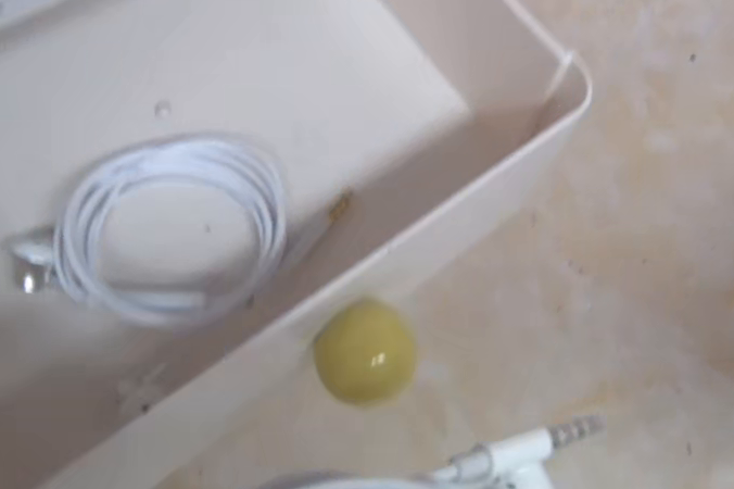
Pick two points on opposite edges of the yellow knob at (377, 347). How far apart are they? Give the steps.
Actual size ≈ 2.7 cm
Edges: (319, 377), (410, 331)
Apparent size = √((410 − 319)² + (377 − 331)²) = 102 px
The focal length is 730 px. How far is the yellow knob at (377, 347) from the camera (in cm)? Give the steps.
Depth = focal length × actual size / apparent size = 730 × 2.7 / 102 = 19.3 cm
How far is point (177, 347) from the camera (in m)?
0.218
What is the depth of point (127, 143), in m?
0.244
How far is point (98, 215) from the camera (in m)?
0.226
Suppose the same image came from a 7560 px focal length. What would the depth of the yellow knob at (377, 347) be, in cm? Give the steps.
Depth = focal length × actual size / apparent size = 7560 × 2.7 / 102 = 200.1 cm
